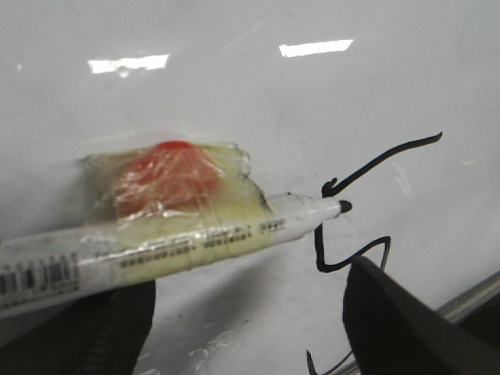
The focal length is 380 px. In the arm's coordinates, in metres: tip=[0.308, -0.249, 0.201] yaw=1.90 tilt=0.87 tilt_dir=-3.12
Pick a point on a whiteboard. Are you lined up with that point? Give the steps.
Whiteboard: pixel (416, 74)
Going straight down, the gripper lands at: (216, 296)
Error right in the image ~ 0.063 m
Error up in the image ~ 0.084 m
Image right, in the arm's axes = (cos(yaw), sin(yaw)) = (cos(1.90), sin(1.90)) = (-0.323, 0.946)
Image up, in the arm's axes = (-sin(yaw), cos(yaw)) = (-0.946, -0.323)
Move = error right * image right + error up * image up = 0.063 * (-0.323, 0.946) + 0.084 * (-0.946, -0.323) = (-0.100, 0.032) m
New position = tip + move = (0.308, -0.249) + (-0.100, 0.032) = (0.208, -0.217) m
Length of the move = sqrt((-0.100)**2 + 0.032**2) = 0.105 m
Lined up (within 0.02 m)? 0.105 >= 0.02, so no
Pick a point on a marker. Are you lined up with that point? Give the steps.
Marker: pixel (49, 269)
Going straight down, the gripper lands at: (216, 296)
Error right in the image ~ -0.052 m
Error up in the image ~ -0.006 m, ignoring height (the point only appears above the landing spot because of the viewpoint)
Image right, in the arm's axes = (cos(yaw), sin(yaw)) = (cos(1.90), sin(1.90)) = (-0.323, 0.946)
Image up, in the arm's axes = (-sin(yaw), cos(yaw)) = (-0.946, -0.323)
Move = error right * image right + error up * image up = -0.052 * (-0.323, 0.946) + (-0.006) * (-0.946, -0.323) = (0.022, -0.047) m
New position = tip + move = (0.308, -0.249) + (0.022, -0.047) = (0.330, -0.296) m
Length of the move = sqrt(0.022**2 + (-0.047)**2) = 0.052 m
Lined up (within 0.02 m)? 0.052 >= 0.02, so no
